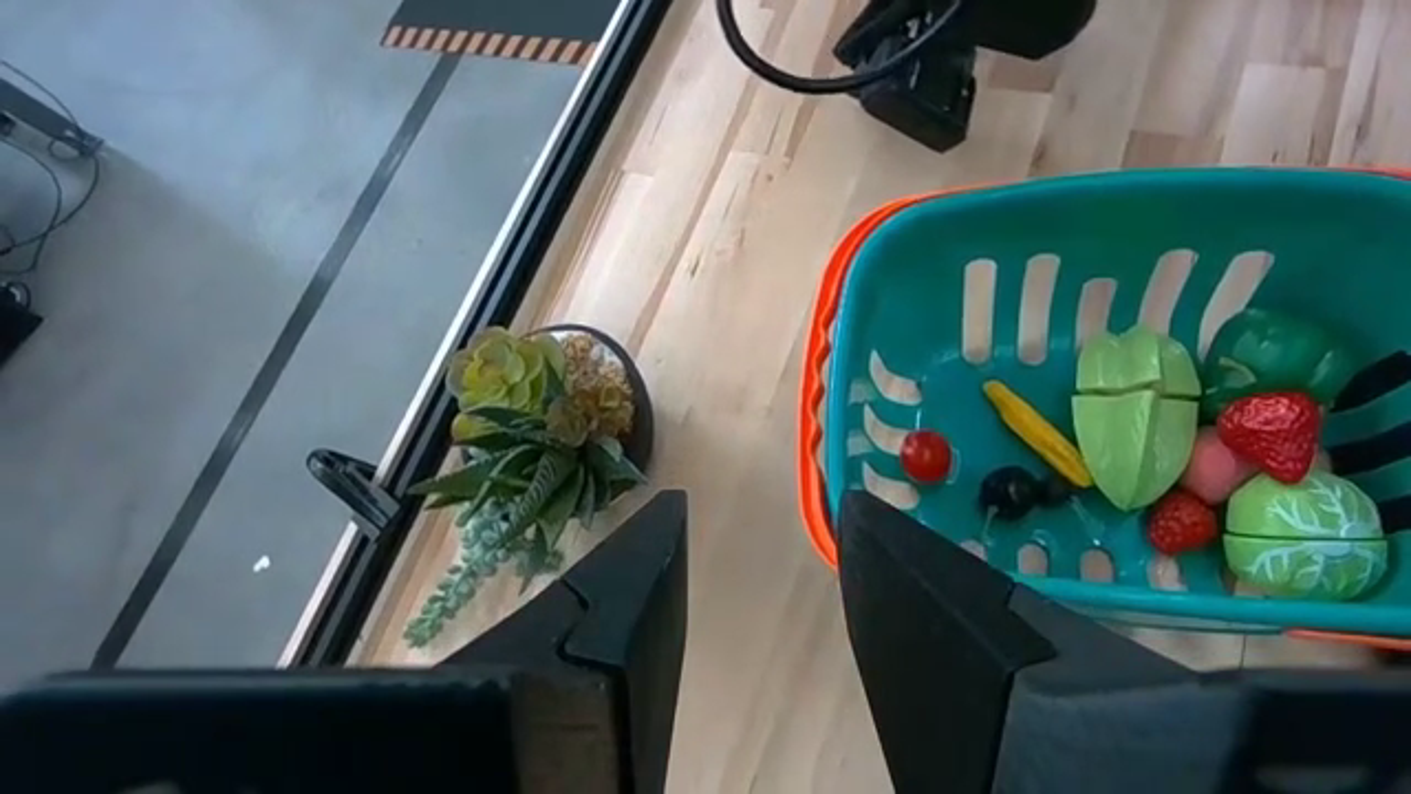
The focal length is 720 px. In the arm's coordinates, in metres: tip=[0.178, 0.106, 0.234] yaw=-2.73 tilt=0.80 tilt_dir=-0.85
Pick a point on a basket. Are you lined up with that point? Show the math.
Basket: pixel (977, 276)
Spot straight below the gripper: (900, 649)
Error right in the image ≈ 0.055 m
Error up in the image ≈ 0.158 m
Image right, in the arm's axes = (cos(yaw), sin(yaw)) = (cos(-2.73), sin(-2.73)) = (-0.916, -0.400)
Image up, in the arm's axes = (-sin(yaw), cos(yaw)) = (0.400, -0.916)
Move = error right · image right + error up · image up = 0.055 · (-0.916, -0.400) + 0.158 · (0.400, -0.916) = (0.013, -0.167) m
New position = tip + move = (0.178, 0.106) + (0.013, -0.167) = (0.191, -0.061) m
Length of the move = √(0.013² + (-0.167)²) = 0.168 m
Lined up (within 0.02 m)? 0.168 ≥ 0.02, so no
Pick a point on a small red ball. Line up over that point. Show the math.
Small red ball: pixel (922, 444)
Spot straight below the gripper: (900, 649)
Error right in the image ≈ 0.020 m
Error up in the image ≈ 0.092 m
Image right, in the arm's axes = (cos(yaw), sin(yaw)) = (cos(-2.73), sin(-2.73)) = (-0.916, -0.400)
Image up, in the arm's axes = (-sin(yaw), cos(yaw)) = (0.400, -0.916)
Move = error right · image right + error up · image up = 0.020 · (-0.916, -0.400) + 0.092 · (0.400, -0.916) = (0.018, -0.092) m
New position = tip + move = (0.178, 0.106) + (0.018, -0.092) = (0.196, 0.014) m
Length of the move = √(0.018² + (-0.092)²) = 0.094 m
Lined up already (within 0.02 m)? 0.094 ≥ 0.02, so no
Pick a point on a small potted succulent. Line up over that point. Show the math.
Small potted succulent: pixel (552, 426)
Spot straight below the gripper: (900, 649)
Error right in the image ≈ -0.127 m
Error up in the image ≈ 0.085 m
Image right, in the arm's axes = (cos(yaw), sin(yaw)) = (cos(-2.73), sin(-2.73)) = (-0.916, -0.400)
Image up, in the arm's axes = (-sin(yaw), cos(yaw)) = (0.400, -0.916)
Move = error right · image right + error up · image up = -0.127 · (-0.916, -0.400) + 0.085 · (0.400, -0.916) = (0.150, -0.027) m
New position = tip + move = (0.178, 0.106) + (0.150, -0.027) = (0.328, 0.079) m
Length of the move = √(0.150² + (-0.027)²) = 0.152 m
Lined up already (within 0.02 m)? 0.152 ≥ 0.02, so no
